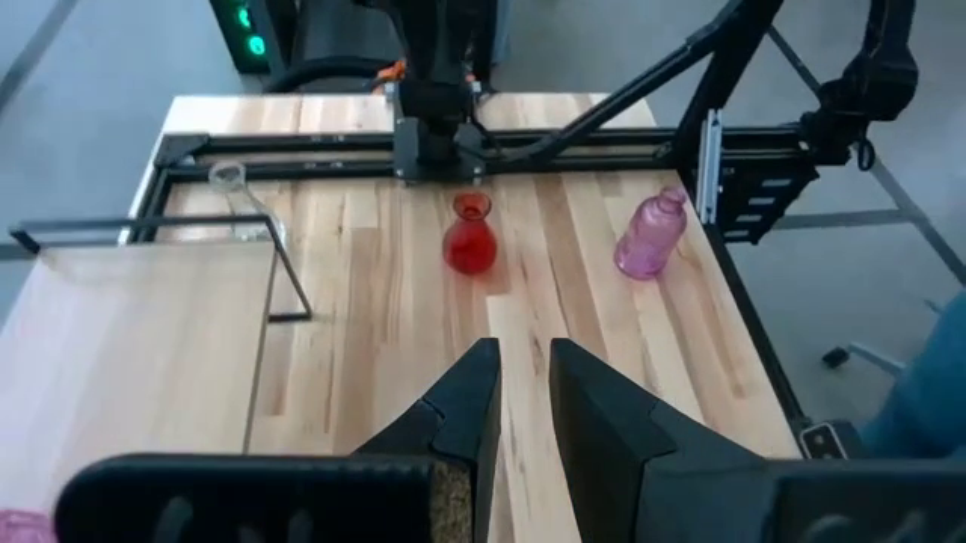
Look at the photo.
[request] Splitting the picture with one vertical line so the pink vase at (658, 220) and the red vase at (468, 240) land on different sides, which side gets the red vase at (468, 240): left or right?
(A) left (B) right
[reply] (A) left
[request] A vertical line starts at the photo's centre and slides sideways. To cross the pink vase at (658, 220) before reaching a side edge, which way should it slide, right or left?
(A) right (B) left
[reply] (A) right
